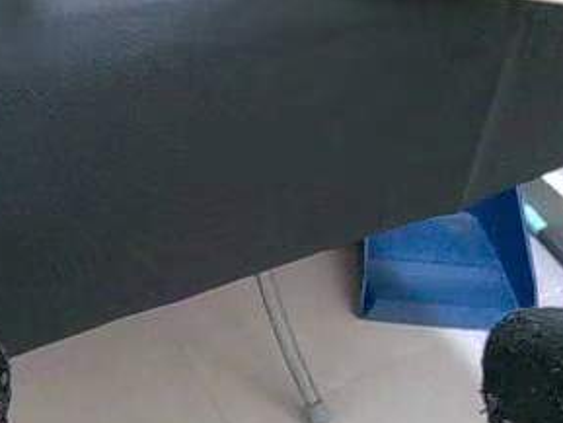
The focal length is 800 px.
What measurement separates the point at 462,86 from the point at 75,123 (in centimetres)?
15.1

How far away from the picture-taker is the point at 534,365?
0.09 m

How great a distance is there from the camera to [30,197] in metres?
0.24

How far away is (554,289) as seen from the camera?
1172 millimetres

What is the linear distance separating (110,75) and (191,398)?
76.1 cm

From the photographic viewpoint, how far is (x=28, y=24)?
22.0 centimetres

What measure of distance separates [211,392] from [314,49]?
75.0 cm

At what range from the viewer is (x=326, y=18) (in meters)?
0.26

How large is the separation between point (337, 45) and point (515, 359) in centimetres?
18.7

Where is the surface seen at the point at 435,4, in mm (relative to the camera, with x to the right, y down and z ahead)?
(50, -68, 276)

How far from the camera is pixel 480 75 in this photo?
312 mm

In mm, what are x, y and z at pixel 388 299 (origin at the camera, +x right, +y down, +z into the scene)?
(130, 110, 1002)

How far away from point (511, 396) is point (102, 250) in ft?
0.63

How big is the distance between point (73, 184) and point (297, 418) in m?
0.76

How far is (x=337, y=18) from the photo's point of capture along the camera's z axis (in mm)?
262

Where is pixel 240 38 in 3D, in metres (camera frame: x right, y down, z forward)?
(-0.013, -0.053, 0.249)

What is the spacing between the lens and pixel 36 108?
8.86 inches

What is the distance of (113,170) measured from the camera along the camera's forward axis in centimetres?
25.0
